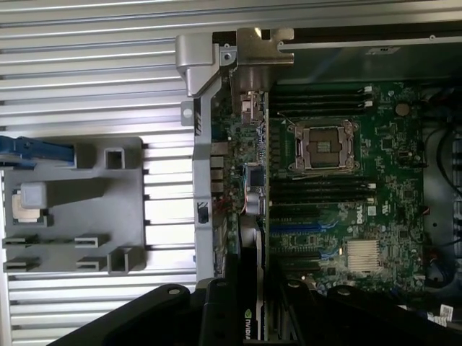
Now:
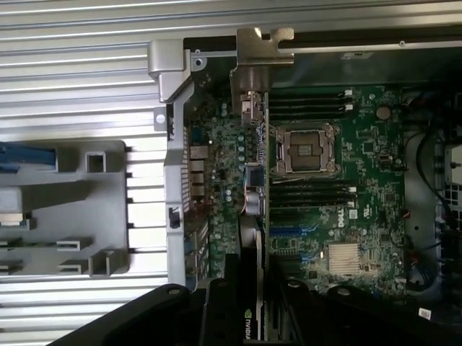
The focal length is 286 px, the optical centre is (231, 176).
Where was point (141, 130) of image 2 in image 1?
[157, 127]
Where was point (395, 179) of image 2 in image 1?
[413, 176]
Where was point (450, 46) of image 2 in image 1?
out of view
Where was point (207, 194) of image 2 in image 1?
[226, 191]
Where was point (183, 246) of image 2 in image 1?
[212, 241]
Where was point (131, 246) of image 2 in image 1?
[147, 243]
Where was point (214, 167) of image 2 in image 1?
[232, 164]
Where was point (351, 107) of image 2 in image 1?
[370, 103]
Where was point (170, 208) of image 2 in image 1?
[197, 203]
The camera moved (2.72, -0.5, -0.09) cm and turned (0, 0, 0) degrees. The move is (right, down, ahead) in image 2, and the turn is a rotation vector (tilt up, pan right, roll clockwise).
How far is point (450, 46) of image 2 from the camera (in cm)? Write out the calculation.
Match in image 1: out of view, so can't triangulate
Depth by eye ≈ 25.9 cm
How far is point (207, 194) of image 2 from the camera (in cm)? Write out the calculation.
Match in image 1: (226, 191)
Lens distortion: small
Without the rotation = (226, 191) rotated by (0, 0, 0) degrees = (226, 191)
Disparity in x = 226 − 207 = 19 px
Pixels from centre = 226 − 231 = -5 px
Depth = (focal length × move right − pixels from centre × move ahead) / disparity = (286 × 2.72 − (-5) × (-0.09)) / 19 = (777.92 − 0.45) / 19 = 777.47 / 19 = 40.9 cm
